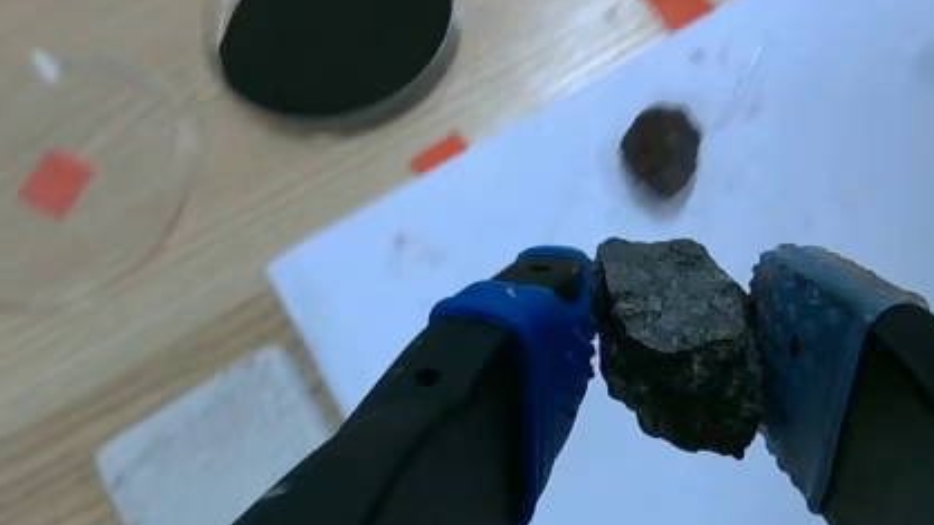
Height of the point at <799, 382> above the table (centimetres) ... 14.4
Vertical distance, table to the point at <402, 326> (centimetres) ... 0.0
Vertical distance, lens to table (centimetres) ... 26.3
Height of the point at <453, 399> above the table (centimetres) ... 16.7
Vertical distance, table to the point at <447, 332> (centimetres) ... 15.7
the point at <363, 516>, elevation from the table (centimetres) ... 18.2
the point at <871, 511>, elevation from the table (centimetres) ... 14.8
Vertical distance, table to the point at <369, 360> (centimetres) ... 0.0
